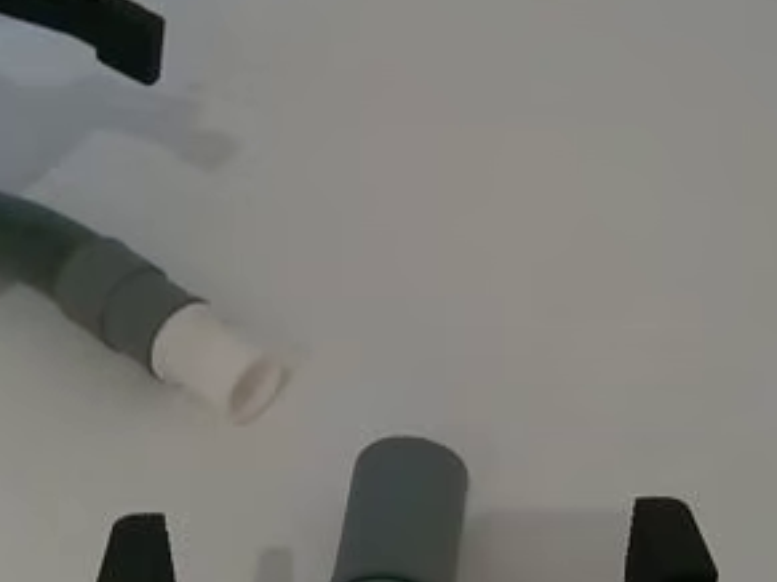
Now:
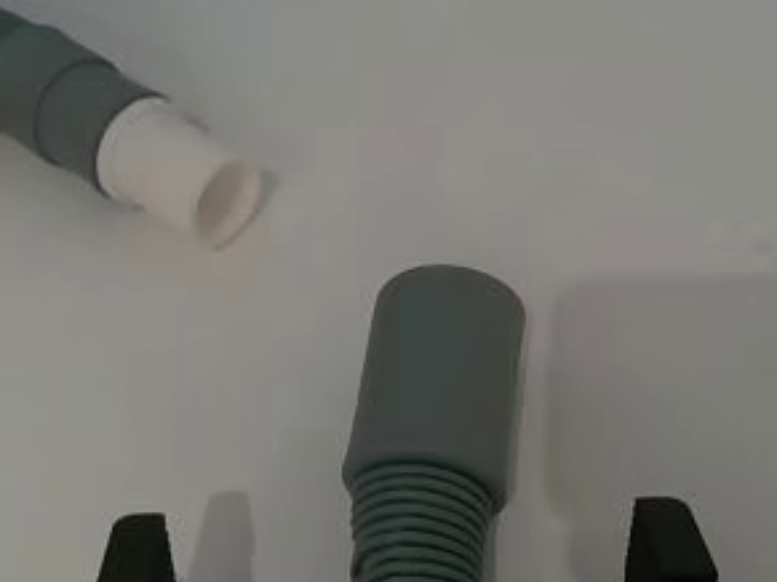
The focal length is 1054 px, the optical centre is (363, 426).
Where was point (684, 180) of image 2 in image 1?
[603, 392]
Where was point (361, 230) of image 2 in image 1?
[357, 416]
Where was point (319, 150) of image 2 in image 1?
[323, 353]
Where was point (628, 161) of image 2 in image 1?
[562, 376]
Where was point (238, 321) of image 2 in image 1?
[259, 481]
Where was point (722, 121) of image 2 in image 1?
[630, 350]
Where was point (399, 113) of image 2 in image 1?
[386, 329]
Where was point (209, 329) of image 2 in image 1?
[235, 486]
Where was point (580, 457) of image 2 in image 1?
out of view
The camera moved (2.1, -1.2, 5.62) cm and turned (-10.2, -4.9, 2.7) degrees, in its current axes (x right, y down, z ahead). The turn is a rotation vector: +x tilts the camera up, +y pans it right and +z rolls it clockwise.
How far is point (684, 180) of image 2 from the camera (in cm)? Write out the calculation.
Same point in image 1: (603, 392)
Lens distortion: small
With the camera's turn undone = (603, 392) rotated by (10.2, 4.9, -2.7) degrees = (700, 184)
Shift in x = 700 - 684 = 16 px
Pixels from centre = 700 - 363 = 337 px
Depth = (focal length · move right - pixels from centre · move ahead) / shift = (1054 · 2.1 - 337 · 5.62) / 16 = (2213.4 - 1893.94) / 16 = 319.46 / 16 = 20.0 cm
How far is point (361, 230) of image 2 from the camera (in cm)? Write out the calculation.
Same point in image 1: (357, 416)
Lens distortion: small
With the camera's turn undone = (357, 416) rotated by (10.2, 4.9, -2.7) degrees = (443, 224)
Shift in x = 443 - 361 = 82 px
Pixels from centre = 443 - 363 = 80 px
Depth = (focal length · move right - pixels from centre · move ahead) / shift = (1054 · 2.1 - 80 · 5.62) / 82 = (2213.4 - 449.6) / 82 = 1763.8 / 82 = 21.5 cm
